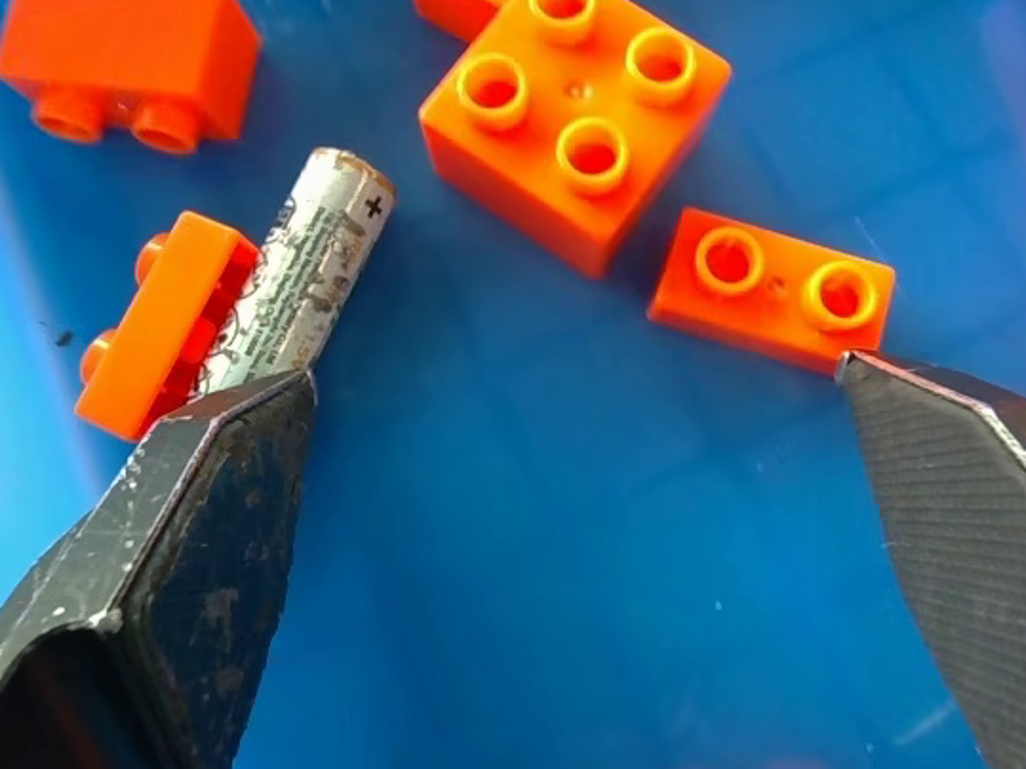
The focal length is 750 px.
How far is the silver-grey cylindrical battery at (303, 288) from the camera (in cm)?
10.3
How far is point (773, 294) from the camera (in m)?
0.106
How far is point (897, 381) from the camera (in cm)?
8.7
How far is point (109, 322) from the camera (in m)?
0.116
